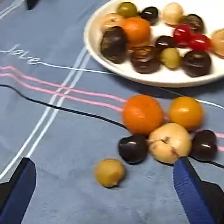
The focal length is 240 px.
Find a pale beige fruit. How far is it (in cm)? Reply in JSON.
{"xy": [170, 142], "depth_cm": 21.9}
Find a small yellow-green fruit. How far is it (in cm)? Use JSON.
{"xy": [109, 172], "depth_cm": 21.8}
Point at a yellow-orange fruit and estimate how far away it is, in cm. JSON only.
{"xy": [185, 112], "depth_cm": 23.5}
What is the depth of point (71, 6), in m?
0.487
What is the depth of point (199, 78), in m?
0.251
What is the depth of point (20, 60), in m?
0.389
